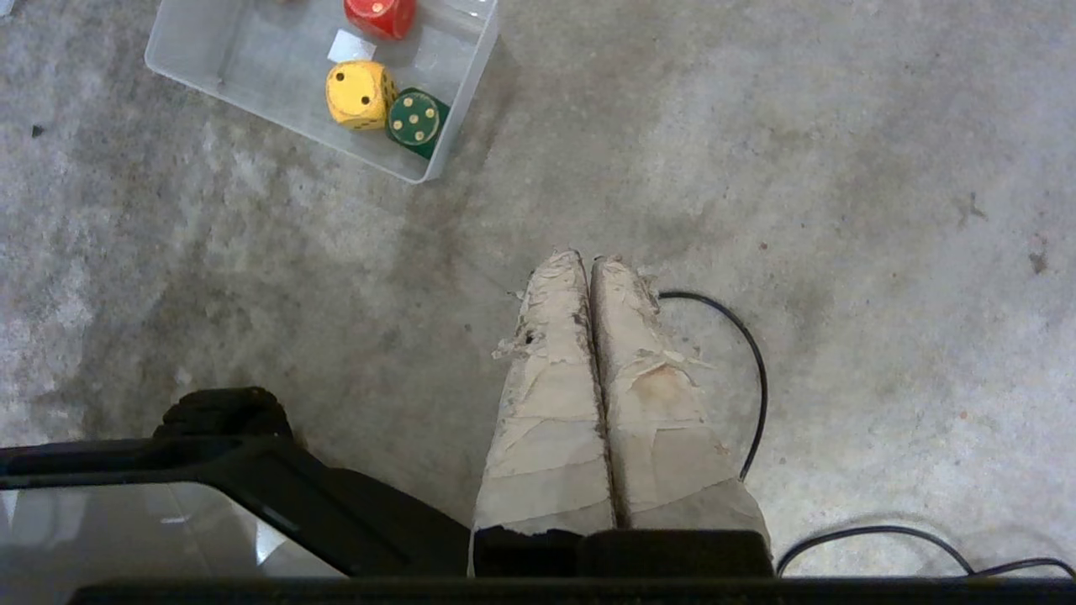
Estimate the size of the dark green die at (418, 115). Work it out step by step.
Physical size: about 4.9 cm
Edges: (404, 145), (429, 95)
Size in the image = sqrt((429 - 404)^2 + (145 - 95)^2) = 56 px
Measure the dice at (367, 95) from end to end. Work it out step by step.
Physical size: about 6.2 cm
Edges: (325, 95), (397, 95)
Size in the image = 397 - 325 = 72 px
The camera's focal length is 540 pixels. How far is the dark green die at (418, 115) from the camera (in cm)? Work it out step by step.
Depth = focal length * physical size / size in the image = 540 * 4.9 / 56 = 47.2 cm
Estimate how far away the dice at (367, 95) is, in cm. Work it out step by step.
Depth = focal length * physical size / size in the image = 540 * 6.2 / 72 = 46.5 cm
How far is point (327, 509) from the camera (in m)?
0.358
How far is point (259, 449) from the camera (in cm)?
36.0
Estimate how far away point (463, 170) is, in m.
0.534
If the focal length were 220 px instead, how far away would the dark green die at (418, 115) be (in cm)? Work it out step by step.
Depth = focal length * physical size / size in the image = 220 * 4.9 / 56 = 19.2 cm
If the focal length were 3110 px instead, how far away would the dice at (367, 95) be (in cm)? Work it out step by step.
Depth = focal length * physical size / size in the image = 3110 * 6.2 / 72 = 267.8 cm
